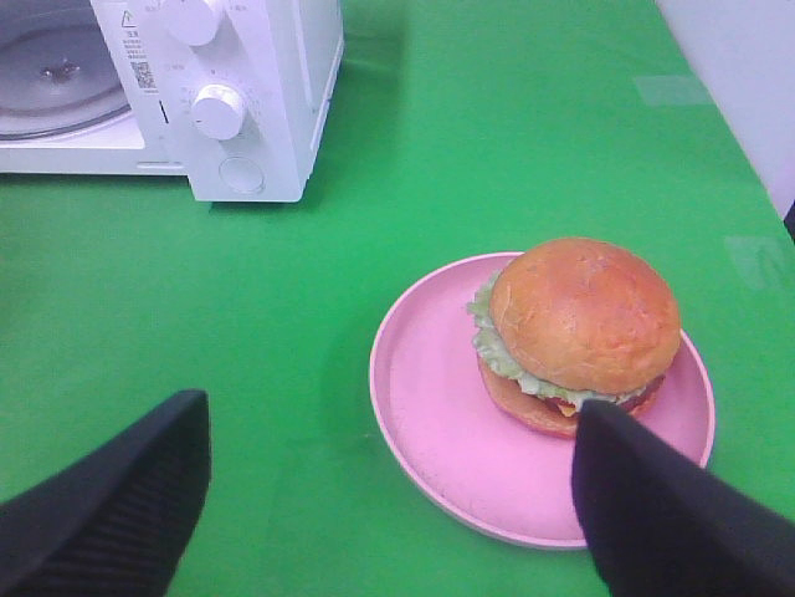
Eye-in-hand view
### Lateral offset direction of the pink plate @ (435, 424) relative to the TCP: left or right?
Right.

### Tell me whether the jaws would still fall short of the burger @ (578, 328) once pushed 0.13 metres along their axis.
Yes.

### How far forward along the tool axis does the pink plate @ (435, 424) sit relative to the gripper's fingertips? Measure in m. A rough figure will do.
0.22 metres.

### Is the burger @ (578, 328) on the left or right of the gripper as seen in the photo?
Right.

